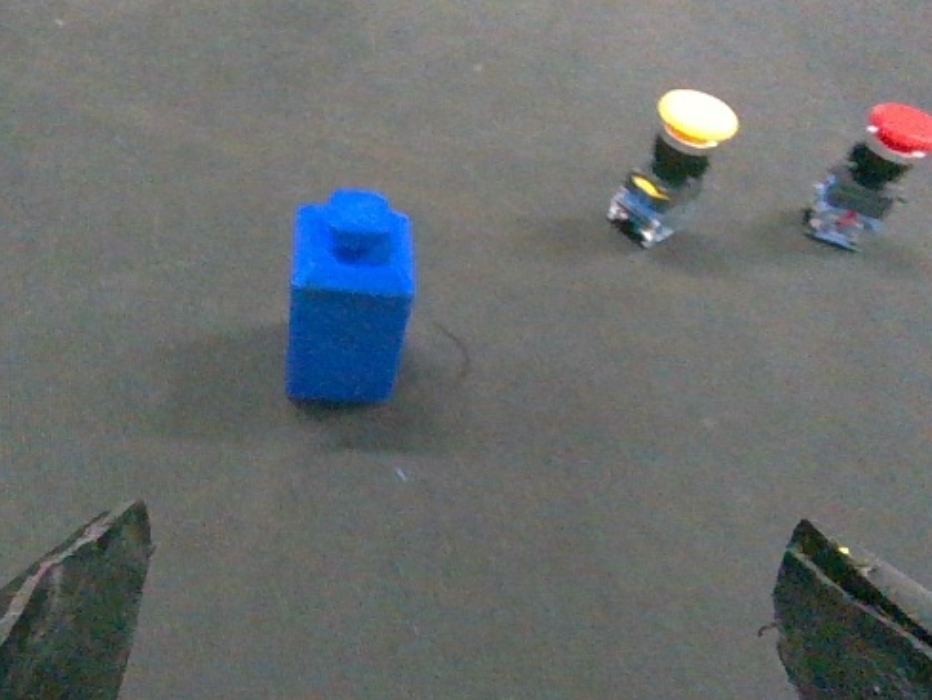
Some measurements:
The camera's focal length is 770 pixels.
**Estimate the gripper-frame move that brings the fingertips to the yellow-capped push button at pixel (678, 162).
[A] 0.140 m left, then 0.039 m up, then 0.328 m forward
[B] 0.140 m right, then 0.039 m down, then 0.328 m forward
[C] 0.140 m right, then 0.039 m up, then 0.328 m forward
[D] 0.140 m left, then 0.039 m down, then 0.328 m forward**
B

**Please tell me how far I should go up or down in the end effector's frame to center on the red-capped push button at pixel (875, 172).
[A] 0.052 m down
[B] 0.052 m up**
A

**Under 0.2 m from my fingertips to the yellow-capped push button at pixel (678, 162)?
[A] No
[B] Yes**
A

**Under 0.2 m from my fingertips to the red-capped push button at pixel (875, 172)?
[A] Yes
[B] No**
B

